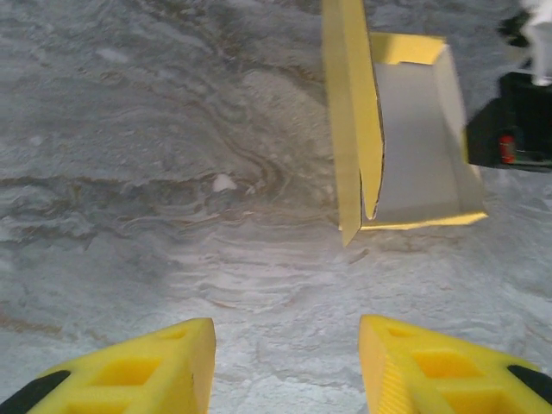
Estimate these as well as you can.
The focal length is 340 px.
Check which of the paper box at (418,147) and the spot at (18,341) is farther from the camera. That would be the paper box at (418,147).
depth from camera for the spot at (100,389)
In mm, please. It's roughly 58mm from the lens.
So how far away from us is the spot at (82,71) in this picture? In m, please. Roughly 0.338m from the viewpoint.
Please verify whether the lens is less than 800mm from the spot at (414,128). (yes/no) Yes.
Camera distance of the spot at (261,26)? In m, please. I'd estimate 0.379m.
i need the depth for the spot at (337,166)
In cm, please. Approximately 34.2cm.
